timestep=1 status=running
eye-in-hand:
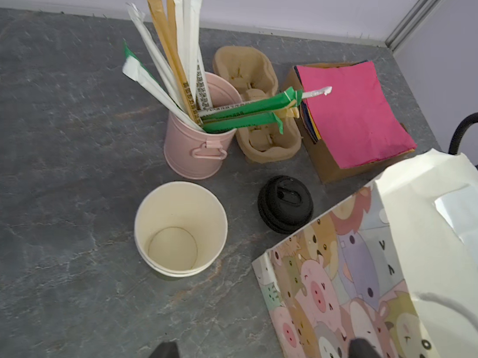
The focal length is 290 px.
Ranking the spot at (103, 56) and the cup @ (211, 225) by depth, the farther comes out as the spot at (103, 56).
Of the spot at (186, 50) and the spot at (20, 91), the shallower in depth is the spot at (186, 50).
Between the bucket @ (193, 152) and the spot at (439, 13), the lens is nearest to the bucket @ (193, 152).
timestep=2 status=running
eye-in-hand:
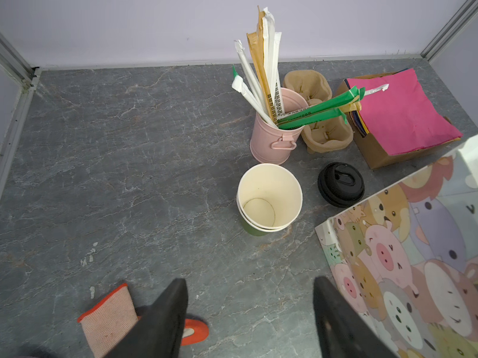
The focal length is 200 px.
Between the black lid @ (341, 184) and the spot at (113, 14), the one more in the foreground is the black lid @ (341, 184).
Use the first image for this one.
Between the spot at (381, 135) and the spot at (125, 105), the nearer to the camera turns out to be the spot at (125, 105).
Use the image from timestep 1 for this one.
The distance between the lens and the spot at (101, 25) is 20.7 inches.
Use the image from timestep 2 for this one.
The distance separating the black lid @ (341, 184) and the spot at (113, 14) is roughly 23.5 inches.
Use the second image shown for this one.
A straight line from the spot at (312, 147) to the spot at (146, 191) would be 13.2 inches long.
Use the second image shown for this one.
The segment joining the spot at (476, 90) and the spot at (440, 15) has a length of 9.3 inches.
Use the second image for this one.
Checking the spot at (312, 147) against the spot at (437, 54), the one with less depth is the spot at (312, 147).
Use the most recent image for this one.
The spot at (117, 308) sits 11.7 inches from the camera.
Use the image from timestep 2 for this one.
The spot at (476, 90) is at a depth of 20.9 inches.
